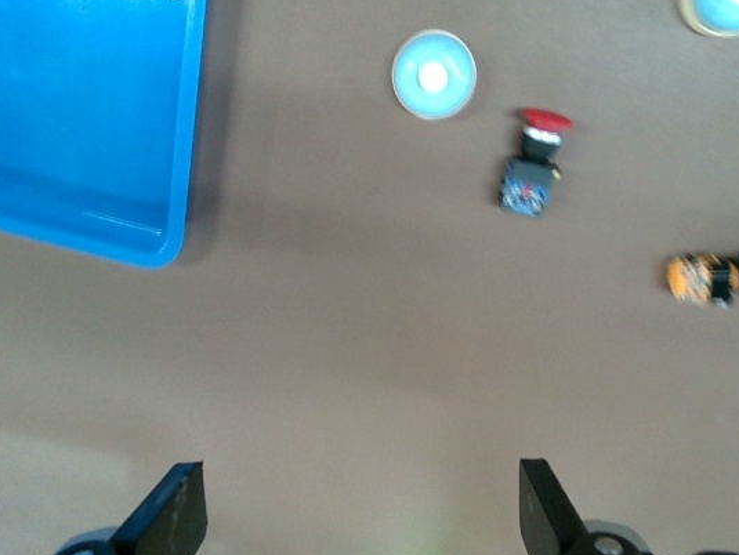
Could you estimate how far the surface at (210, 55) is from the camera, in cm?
Approximately 43.2 cm.
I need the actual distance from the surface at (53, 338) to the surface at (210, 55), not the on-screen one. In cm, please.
Approximately 33.8 cm.
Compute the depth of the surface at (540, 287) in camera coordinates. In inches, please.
Approximately 18.3 in.
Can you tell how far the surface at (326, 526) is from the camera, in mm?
Approximately 611 mm.
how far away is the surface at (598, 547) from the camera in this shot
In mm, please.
Approximately 102 mm.
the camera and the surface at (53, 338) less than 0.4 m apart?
Nope.
